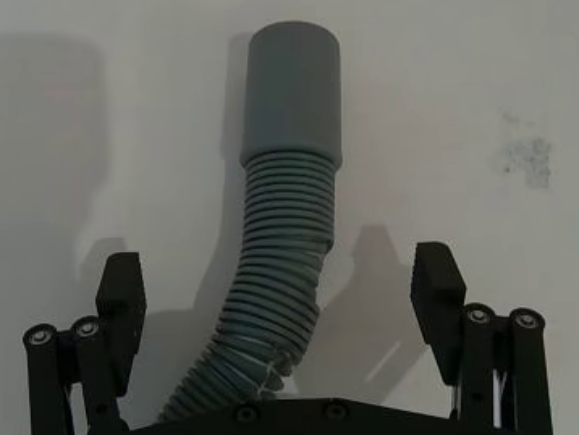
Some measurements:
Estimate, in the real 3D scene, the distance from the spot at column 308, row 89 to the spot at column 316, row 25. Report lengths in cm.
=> 2.2cm
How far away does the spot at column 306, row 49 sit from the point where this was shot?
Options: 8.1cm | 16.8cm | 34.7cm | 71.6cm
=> 16.8cm
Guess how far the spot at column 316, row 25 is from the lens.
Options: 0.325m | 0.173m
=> 0.173m
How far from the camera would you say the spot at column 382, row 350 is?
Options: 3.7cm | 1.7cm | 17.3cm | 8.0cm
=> 17.3cm
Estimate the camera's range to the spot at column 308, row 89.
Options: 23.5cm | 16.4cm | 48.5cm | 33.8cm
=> 16.4cm
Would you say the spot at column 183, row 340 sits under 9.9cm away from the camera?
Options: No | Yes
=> No
